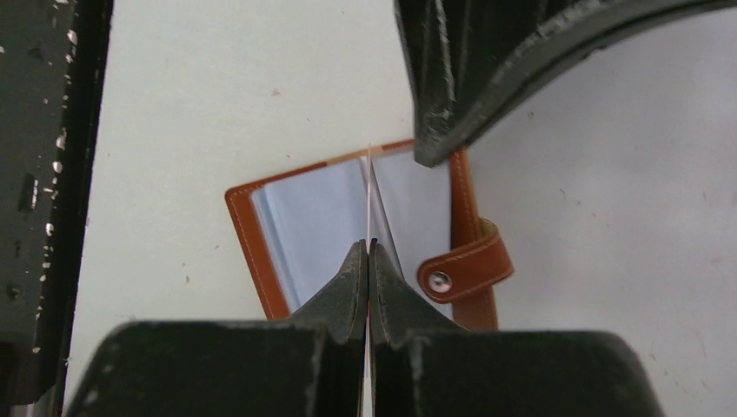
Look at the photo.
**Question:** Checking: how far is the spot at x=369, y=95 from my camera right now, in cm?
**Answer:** 22.3cm

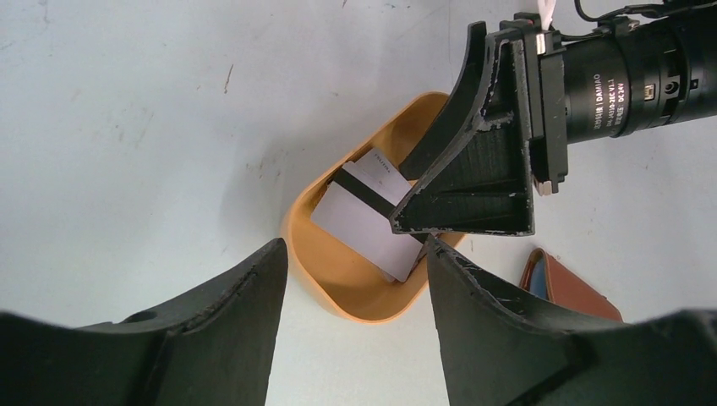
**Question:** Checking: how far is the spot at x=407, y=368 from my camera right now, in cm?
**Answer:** 26.9cm

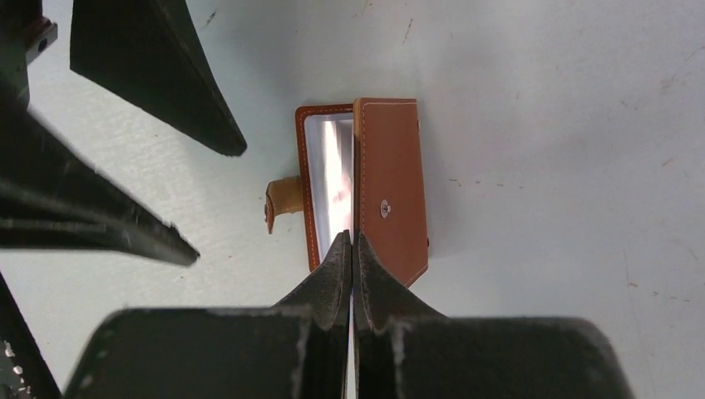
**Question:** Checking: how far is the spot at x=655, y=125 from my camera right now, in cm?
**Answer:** 23.5cm

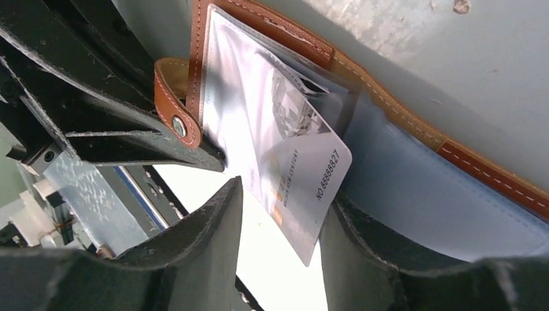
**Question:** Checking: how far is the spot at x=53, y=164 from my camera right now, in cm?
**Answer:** 58.5cm

